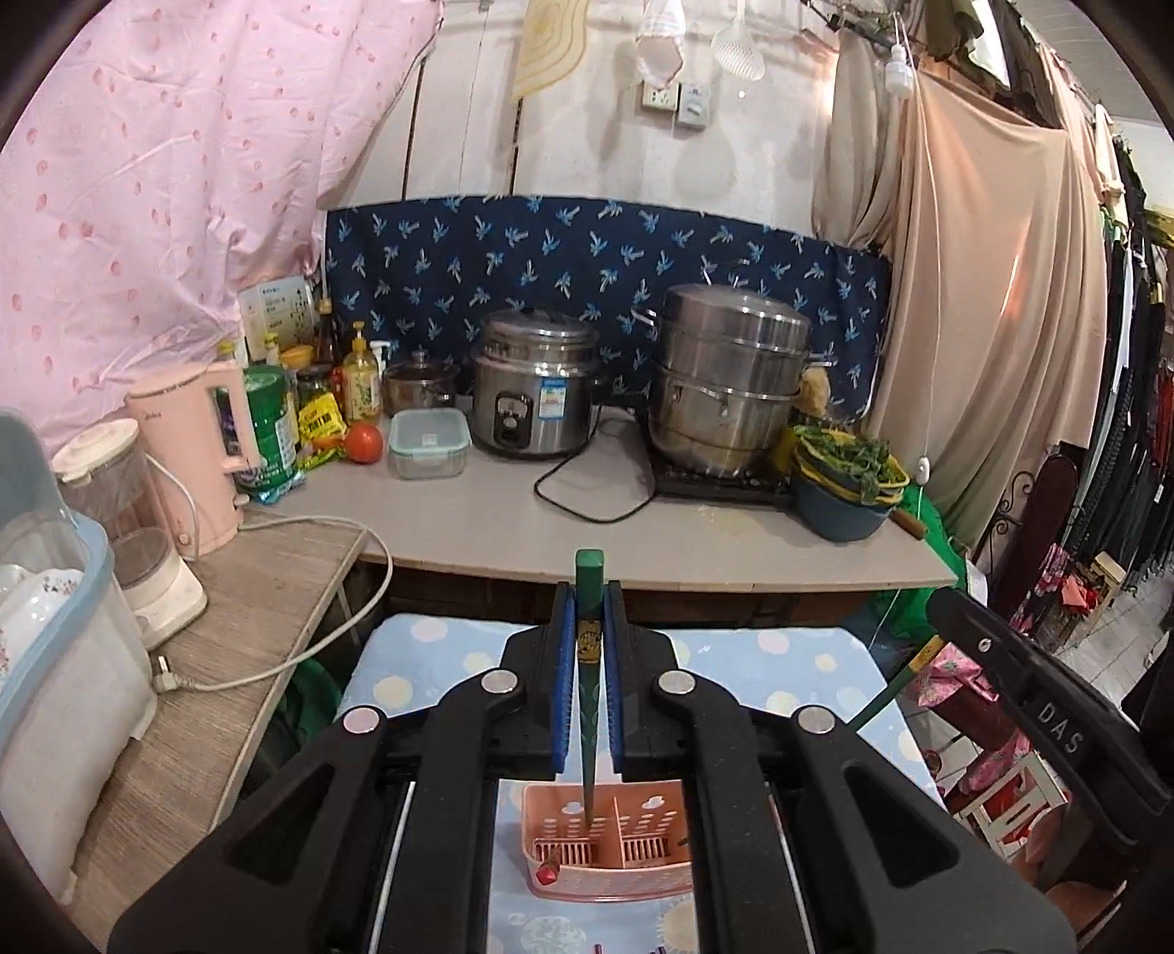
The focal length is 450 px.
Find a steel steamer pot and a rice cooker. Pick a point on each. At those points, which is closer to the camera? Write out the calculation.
Steel steamer pot: at (726, 378), depth ≈ 71.1 cm
Rice cooker: at (531, 392), depth ≈ 79.2 cm
Depths: 71.1 < 79.2
Closer to the camera: steel steamer pot
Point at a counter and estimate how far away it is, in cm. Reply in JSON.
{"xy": [513, 521], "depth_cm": 69.4}
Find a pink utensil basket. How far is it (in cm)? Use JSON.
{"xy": [608, 843], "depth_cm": 26.3}
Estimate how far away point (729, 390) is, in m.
0.71
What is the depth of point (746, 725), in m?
0.07
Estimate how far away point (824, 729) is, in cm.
6.0
